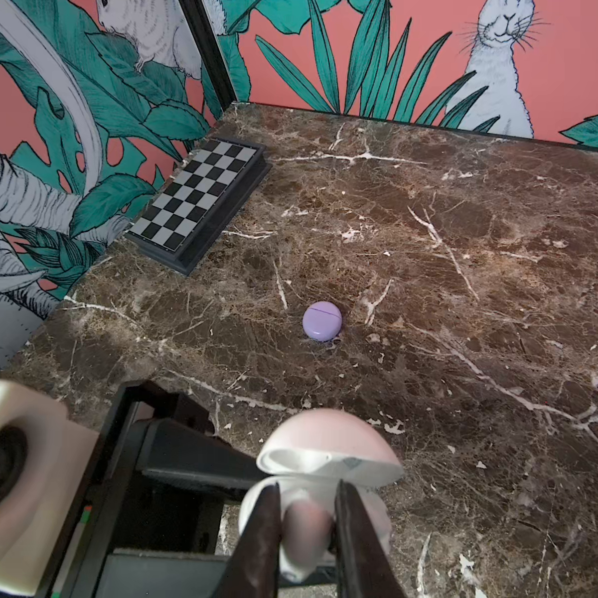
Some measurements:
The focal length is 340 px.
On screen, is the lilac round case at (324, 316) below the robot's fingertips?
Nope.
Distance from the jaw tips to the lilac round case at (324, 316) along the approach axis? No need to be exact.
31 cm.
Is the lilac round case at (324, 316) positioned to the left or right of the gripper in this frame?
Right.
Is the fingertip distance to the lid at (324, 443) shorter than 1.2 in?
Yep.
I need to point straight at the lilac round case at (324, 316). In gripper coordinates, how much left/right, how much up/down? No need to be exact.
Right: 3 cm, then down: 11 cm.
